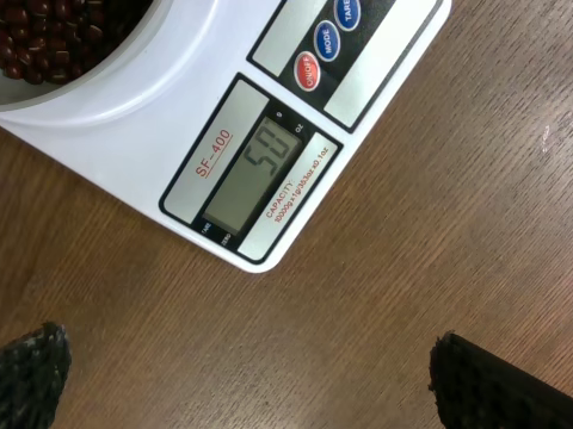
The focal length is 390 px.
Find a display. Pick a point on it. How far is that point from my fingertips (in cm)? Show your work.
Where the fingertips would meet: at (253, 352), depth ≈ 9.5 cm
Display: at (271, 149), depth ≈ 17.0 cm
Forward = object depth − fingertip depth = 17.0 − 9.5 = 7.5 cm
Right of the fingertips ≈ 0.7 cm
Down from the fingertips ≈ -6.2 cm
Total distance = √(forward² + right² + down²) = √(7.5² + 0.7² + (-6.2)²) = 9.8 cm
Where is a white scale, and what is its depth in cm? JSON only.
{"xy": [215, 129], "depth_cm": 16.5}
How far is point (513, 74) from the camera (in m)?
0.181
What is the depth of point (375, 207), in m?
0.194
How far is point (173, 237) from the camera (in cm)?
19.7
